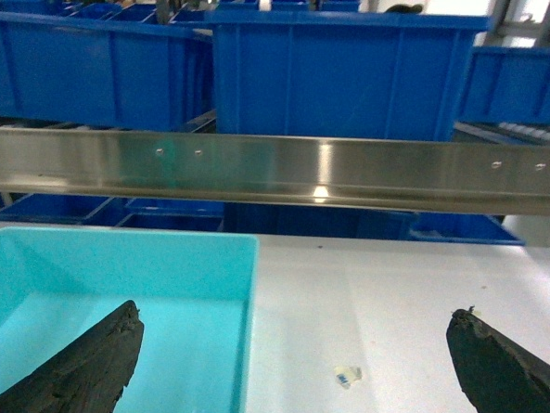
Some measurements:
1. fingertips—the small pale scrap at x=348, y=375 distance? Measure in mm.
My estimate: 326 millimetres.
